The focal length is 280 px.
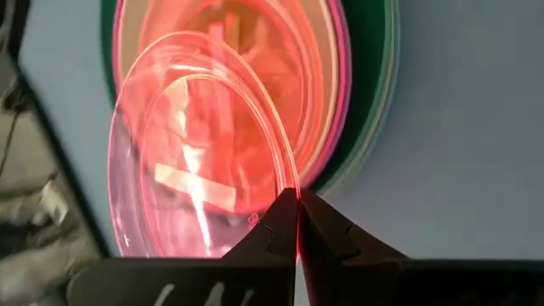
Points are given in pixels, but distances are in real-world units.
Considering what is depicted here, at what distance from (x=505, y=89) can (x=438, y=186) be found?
2.23 inches

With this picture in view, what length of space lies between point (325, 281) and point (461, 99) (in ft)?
0.404

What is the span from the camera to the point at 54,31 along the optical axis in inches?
15.58

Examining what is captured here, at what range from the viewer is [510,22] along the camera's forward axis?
12.4cm

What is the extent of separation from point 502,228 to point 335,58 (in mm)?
122

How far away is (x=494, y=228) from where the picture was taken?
0.461ft

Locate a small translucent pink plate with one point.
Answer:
[196,153]

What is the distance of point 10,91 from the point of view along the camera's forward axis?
0.489m

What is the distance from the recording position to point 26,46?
18.12 inches

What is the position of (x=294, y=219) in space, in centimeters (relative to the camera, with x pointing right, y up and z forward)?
(0.6, -1.8, 7.7)

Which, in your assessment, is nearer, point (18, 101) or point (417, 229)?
point (417, 229)

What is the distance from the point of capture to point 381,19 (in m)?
0.137

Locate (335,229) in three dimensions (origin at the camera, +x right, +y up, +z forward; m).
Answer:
(0.016, -0.019, 0.070)

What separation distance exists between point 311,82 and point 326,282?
0.110m

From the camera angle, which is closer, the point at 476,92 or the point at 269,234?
the point at 269,234

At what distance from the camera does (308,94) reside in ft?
0.506

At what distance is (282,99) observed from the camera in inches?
6.35

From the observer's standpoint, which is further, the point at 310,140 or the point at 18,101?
the point at 18,101
